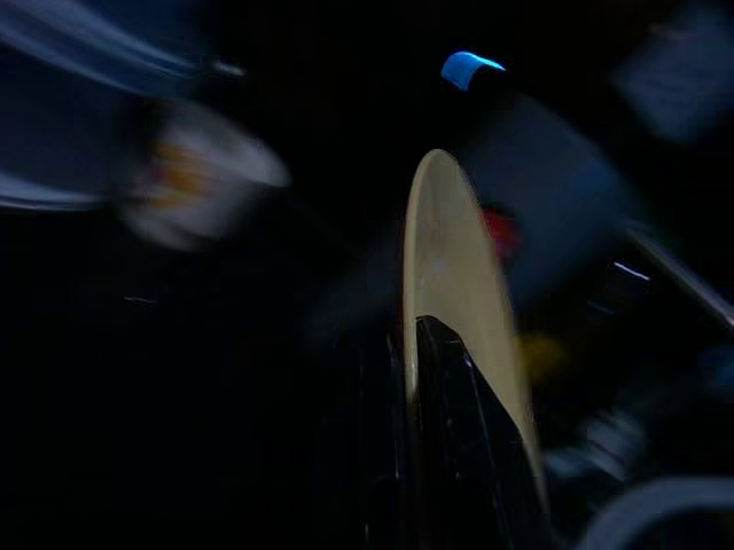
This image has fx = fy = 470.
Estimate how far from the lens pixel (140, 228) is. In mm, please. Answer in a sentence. In this image, the depth of pixel (140, 228) is roughly 324 millimeters.
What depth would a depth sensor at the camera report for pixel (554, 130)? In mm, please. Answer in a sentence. The distance between the lens and pixel (554, 130) is 288 millimeters.
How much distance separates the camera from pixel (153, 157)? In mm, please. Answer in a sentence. Measured from the camera, pixel (153, 157) is 314 millimeters away.
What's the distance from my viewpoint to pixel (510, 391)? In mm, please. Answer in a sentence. The depth of pixel (510, 391) is 238 millimeters.
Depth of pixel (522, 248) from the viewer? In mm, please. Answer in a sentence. The z-distance from the camera to pixel (522, 248) is 301 millimeters.
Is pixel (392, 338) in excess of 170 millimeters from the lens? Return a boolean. False
